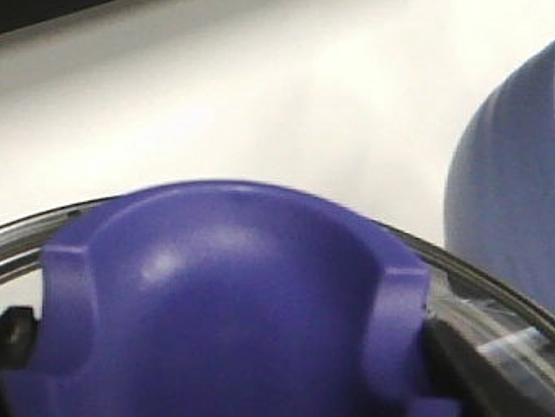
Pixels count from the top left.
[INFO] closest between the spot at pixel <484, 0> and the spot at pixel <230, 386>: the spot at pixel <230, 386>
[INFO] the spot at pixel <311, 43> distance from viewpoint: 18 inches
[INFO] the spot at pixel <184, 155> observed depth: 16 inches
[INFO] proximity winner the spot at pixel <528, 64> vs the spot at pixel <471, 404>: the spot at pixel <471, 404>
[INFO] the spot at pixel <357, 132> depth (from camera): 20 inches
